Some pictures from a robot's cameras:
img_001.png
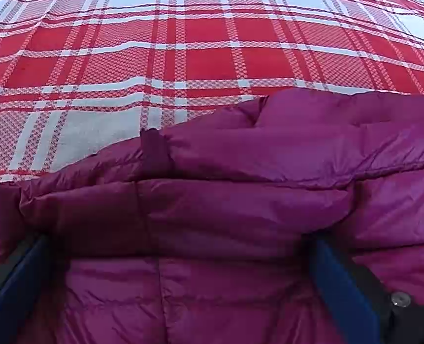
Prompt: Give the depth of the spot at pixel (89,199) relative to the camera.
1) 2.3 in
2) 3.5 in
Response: 2

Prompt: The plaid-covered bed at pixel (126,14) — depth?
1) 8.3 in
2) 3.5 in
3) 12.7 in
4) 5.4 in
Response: 1

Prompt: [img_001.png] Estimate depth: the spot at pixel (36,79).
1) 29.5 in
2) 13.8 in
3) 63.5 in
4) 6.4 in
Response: 4

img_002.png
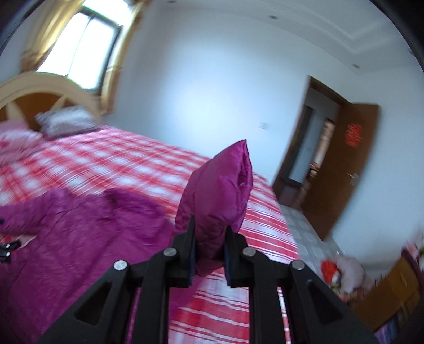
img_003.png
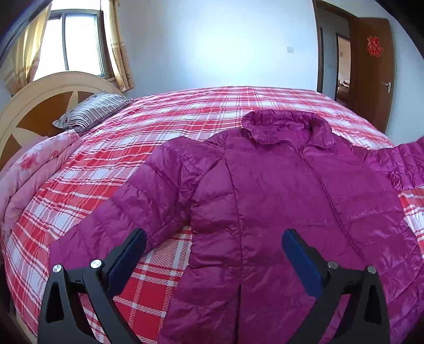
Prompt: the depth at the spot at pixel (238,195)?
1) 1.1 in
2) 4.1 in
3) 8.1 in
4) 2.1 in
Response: 3

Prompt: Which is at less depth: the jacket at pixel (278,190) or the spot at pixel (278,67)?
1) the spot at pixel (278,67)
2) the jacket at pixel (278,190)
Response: 2

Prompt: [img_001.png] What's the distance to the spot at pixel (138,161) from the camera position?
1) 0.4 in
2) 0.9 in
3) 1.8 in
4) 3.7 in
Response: 4

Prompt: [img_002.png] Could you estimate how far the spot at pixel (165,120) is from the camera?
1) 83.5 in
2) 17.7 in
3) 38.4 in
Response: 1

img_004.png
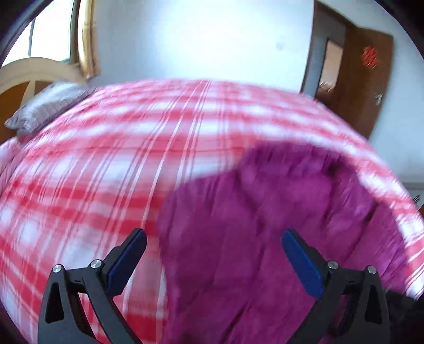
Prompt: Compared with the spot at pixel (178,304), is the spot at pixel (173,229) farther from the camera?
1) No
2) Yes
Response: 2

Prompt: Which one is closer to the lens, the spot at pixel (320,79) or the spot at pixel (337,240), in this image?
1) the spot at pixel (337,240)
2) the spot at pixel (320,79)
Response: 1

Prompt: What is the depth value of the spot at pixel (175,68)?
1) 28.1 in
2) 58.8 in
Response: 2

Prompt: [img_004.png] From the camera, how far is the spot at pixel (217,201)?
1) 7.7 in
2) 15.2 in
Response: 1

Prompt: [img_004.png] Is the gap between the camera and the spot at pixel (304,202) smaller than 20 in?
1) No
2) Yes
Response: 2

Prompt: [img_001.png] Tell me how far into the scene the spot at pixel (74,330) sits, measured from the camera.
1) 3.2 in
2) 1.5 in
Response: 1

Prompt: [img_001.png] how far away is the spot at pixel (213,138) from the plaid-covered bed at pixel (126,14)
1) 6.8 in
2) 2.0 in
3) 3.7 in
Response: 1

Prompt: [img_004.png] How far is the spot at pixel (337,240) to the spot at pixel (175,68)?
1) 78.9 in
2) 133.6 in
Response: 1

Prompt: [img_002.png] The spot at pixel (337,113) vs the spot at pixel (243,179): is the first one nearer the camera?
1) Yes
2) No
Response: 2

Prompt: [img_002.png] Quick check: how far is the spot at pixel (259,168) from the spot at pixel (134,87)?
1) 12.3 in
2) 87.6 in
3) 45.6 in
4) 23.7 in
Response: 2

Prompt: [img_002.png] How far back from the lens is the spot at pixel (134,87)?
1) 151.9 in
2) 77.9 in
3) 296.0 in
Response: 2

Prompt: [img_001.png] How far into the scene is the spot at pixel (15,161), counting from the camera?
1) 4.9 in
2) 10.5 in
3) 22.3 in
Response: 1

